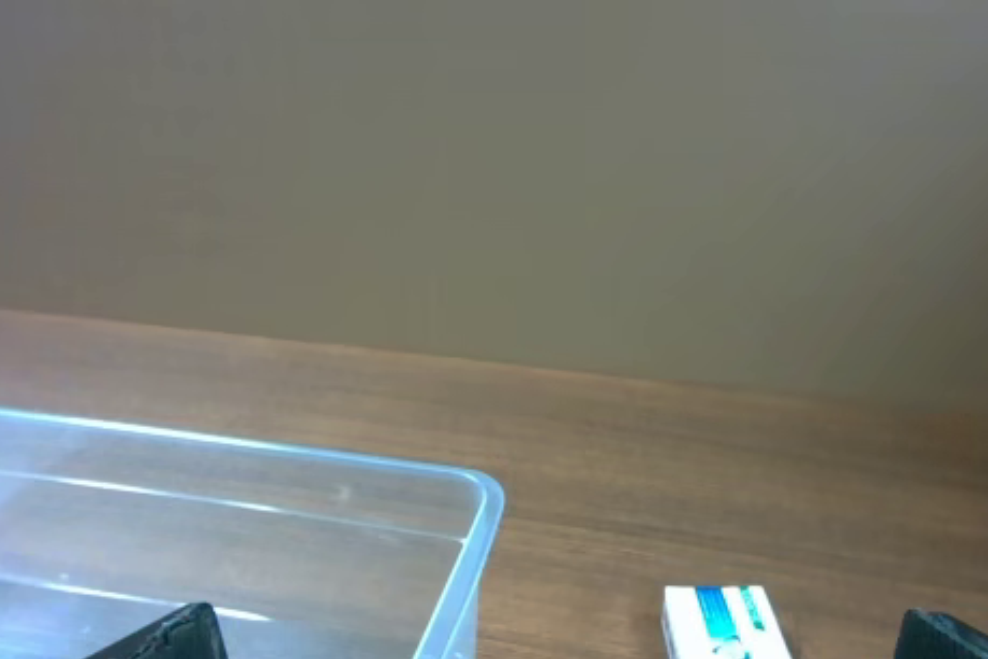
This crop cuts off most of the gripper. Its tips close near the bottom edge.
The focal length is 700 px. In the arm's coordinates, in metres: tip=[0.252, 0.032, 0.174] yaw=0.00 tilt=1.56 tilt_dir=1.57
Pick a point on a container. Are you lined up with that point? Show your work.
Container: at (80, 524)
Spot straight below the gripper: below the image
Error right in the image ≈ -0.231 m
Error up in the image ≈ 0.197 m
Image right, in the arm's axes = (cos(yaw), sin(yaw)) = (cos(0.00), sin(0.00)) = (1.000, 0.000)
Image up, in the arm's axes = (-sin(yaw), cos(yaw)) = (0.000, 1.000)
Move = error right × image right + error up × image up = -0.231 × (1.000, 0.000) + 0.197 × (0.000, 1.000) = (-0.231, 0.197) m
Goal = tip + move = (0.252, 0.032) + (-0.231, 0.197) = (0.021, 0.229) m
Length of the move = √((-0.231)² + 0.197²) = 0.304 m
Lined up (within 0.02 m)? 0.304 ≥ 0.02, so no
